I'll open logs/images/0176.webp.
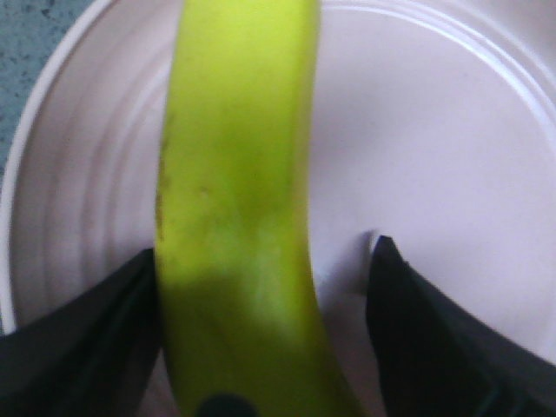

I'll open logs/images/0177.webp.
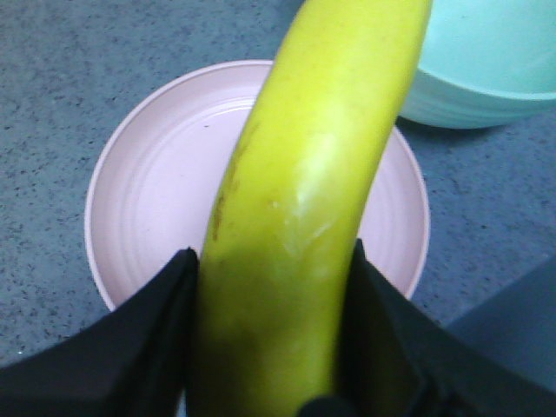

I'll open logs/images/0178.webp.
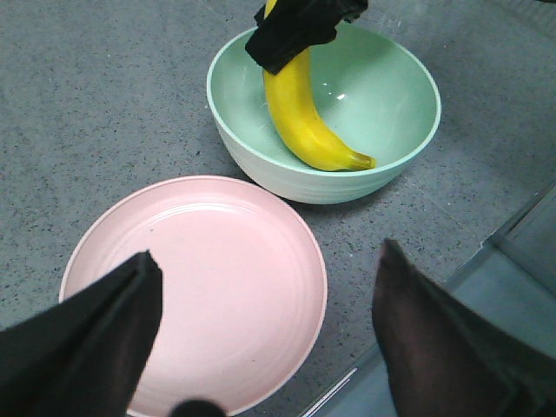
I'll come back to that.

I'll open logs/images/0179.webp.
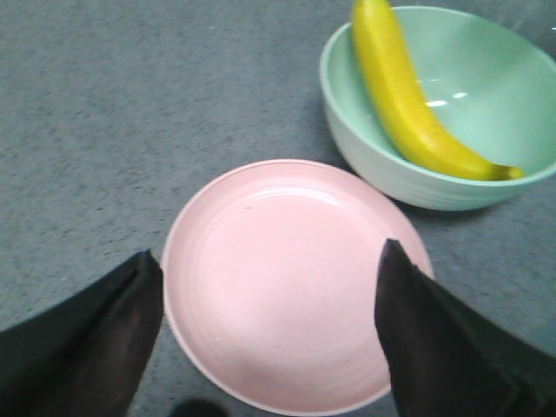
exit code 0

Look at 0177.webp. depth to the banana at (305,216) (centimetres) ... 9.8
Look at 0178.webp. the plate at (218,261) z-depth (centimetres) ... 35.6
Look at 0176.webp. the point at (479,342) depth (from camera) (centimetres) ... 7.6
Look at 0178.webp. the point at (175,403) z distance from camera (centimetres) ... 28.4
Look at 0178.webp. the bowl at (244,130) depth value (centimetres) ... 41.9
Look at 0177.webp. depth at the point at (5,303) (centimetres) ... 24.1
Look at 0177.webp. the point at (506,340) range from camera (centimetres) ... 25.8
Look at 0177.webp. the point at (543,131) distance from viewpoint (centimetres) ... 31.6
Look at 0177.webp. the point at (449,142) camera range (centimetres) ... 30.5
